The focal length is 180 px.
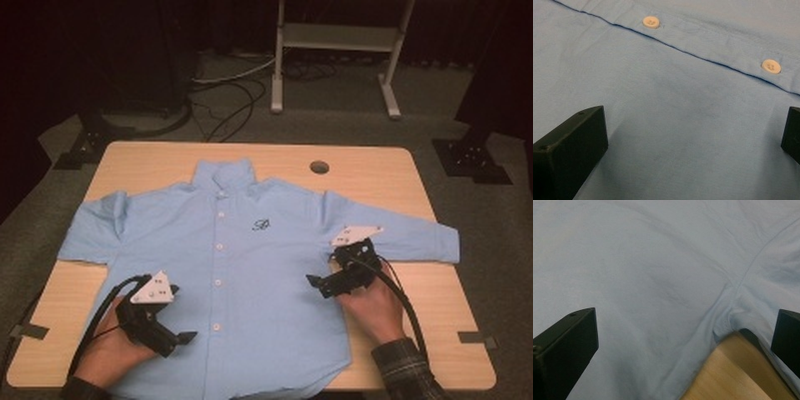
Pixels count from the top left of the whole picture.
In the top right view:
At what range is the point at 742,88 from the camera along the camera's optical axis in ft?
0.422

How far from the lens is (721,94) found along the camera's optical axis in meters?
0.125

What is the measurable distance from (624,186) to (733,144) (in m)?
0.062

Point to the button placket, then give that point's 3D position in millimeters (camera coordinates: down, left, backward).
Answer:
(771, 66), at (-28, -86, -143)

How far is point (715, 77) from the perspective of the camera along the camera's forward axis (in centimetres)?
13.5

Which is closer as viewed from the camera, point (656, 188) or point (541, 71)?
point (656, 188)

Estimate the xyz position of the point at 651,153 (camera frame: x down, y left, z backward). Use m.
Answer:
(0.028, 0.008, -0.096)

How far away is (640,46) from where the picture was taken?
15.9cm

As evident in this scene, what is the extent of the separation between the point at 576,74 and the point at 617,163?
0.266 feet

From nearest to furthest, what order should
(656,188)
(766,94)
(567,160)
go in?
(567,160) → (656,188) → (766,94)

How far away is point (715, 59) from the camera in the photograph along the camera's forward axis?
14.6cm

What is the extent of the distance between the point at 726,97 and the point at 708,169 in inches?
2.09

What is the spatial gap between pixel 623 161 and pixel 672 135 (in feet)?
0.095

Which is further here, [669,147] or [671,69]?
[671,69]

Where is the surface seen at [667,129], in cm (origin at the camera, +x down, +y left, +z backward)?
(1.7, -0.1, -10.4)

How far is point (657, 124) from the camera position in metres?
0.106

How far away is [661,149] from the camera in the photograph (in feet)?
0.320

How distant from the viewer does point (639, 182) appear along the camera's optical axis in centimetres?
9.0
